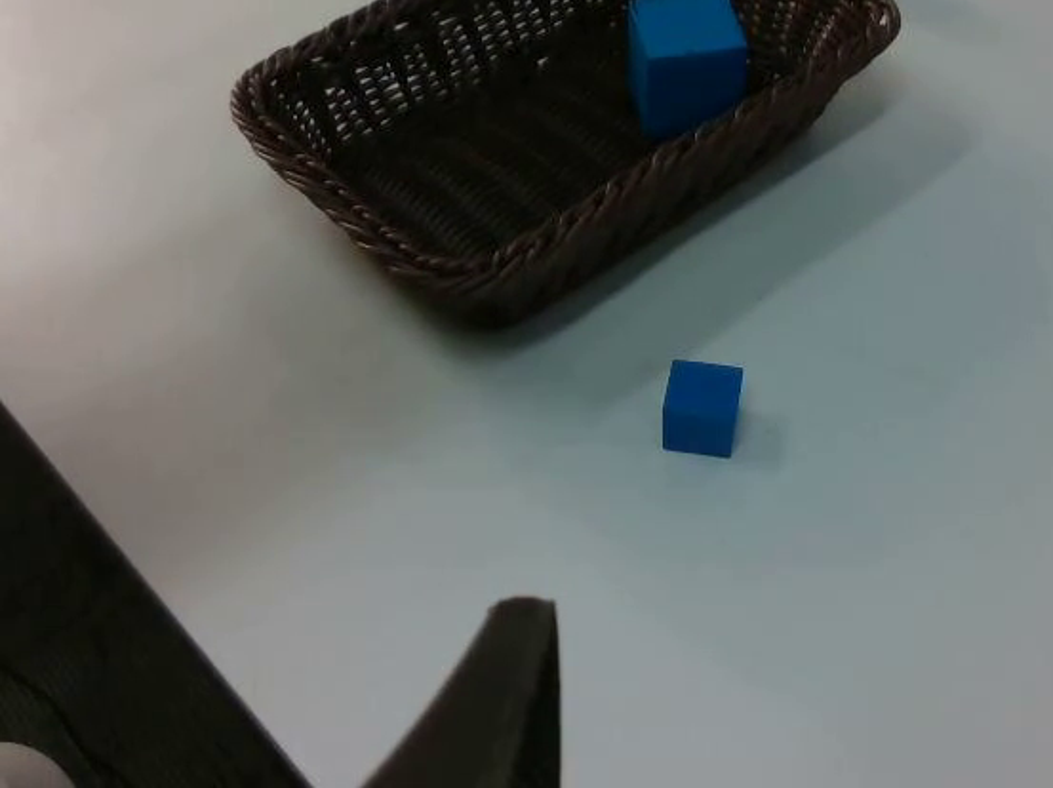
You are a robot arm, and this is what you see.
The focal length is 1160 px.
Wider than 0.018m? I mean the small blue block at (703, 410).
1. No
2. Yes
2.
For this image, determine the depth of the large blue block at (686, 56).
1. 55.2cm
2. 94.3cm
1.
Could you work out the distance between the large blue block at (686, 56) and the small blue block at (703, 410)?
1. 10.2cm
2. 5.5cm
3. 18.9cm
3.
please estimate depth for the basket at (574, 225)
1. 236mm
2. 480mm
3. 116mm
2.
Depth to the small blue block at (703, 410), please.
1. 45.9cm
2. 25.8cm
1.
